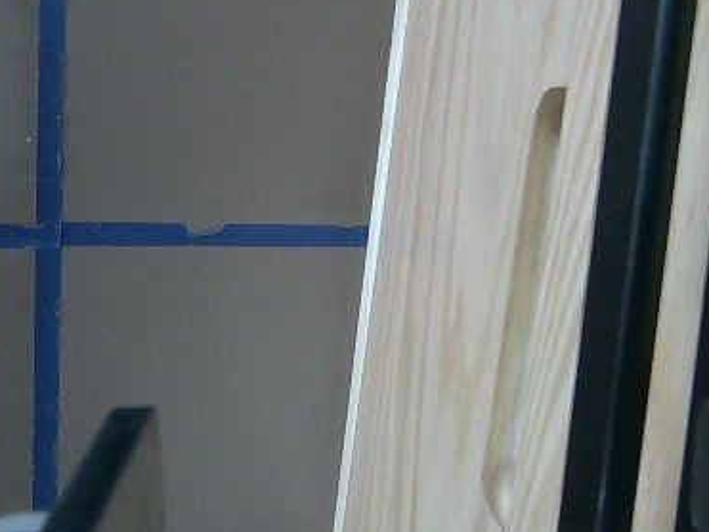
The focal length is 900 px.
Query: Tell which is farther away: the drawer seen at x=708, y=199 or point x=350, y=351.
Result: point x=350, y=351
Query: Camera distance of point x=320, y=284 (m)?
Result: 0.394 m
Query: Calculate the distance from the handle seen at x=633, y=240 to the drawer seen at x=708, y=199. (Unit: m)
Result: 0.040 m
Query: Where along the depth axis is point x=494, y=330, counting from the camera (m)?
Result: 0.269 m
Query: i need the depth for point x=69, y=487
(Unit: m)
Result: 0.122 m
